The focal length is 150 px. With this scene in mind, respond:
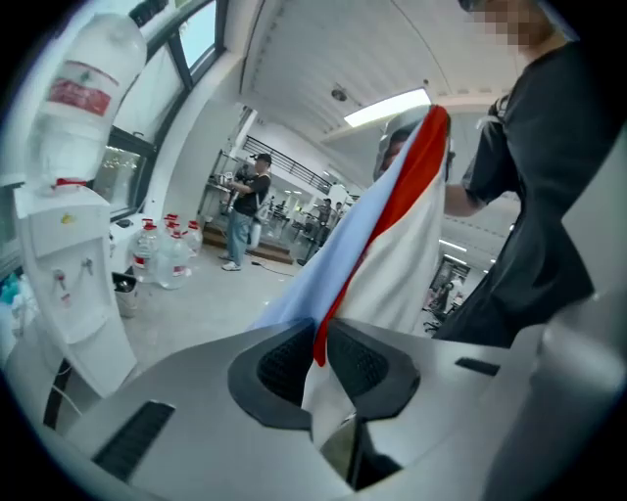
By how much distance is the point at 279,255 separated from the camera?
2.939m

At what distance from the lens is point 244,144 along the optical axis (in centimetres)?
548.0

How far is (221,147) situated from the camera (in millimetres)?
1333

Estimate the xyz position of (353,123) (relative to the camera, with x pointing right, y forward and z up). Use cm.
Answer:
(51.0, 166.8, 174.2)

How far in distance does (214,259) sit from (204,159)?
130.3 centimetres

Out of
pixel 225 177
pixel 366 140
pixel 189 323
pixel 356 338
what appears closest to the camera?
pixel 356 338

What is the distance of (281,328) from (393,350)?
0.068 m

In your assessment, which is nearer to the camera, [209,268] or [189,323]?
[189,323]

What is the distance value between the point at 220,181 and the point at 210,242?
1.049 m

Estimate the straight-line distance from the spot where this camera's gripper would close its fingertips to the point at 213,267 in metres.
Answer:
2.022

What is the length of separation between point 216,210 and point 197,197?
48.1cm

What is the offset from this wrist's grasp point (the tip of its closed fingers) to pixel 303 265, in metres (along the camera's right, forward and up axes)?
(-0.312, 3.224, -0.344)

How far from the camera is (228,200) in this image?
3772 mm

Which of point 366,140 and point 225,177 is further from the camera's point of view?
point 366,140

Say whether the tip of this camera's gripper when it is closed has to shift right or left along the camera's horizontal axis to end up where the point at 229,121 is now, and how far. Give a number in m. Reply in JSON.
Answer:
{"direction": "left", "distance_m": 0.999}

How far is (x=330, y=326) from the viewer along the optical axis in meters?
0.098

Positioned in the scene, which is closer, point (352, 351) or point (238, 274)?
point (352, 351)

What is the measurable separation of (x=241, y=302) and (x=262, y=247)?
166.0cm

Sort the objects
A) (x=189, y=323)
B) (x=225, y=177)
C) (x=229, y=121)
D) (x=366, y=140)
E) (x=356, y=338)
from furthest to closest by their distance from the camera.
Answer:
(x=366, y=140)
(x=225, y=177)
(x=229, y=121)
(x=189, y=323)
(x=356, y=338)

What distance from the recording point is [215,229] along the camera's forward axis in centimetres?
235.4

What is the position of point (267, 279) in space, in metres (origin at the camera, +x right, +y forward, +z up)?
(-0.706, 2.062, -0.453)

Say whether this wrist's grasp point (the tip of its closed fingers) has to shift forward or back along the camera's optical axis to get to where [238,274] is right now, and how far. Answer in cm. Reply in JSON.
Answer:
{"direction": "forward", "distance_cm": 168.7}

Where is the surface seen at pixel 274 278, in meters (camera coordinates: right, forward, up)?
(-0.639, 2.189, -0.462)

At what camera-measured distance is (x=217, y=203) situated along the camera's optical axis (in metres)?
1.845

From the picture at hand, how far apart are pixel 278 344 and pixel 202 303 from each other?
145.2 centimetres

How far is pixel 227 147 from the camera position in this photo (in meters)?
1.483

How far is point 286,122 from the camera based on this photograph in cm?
243.6
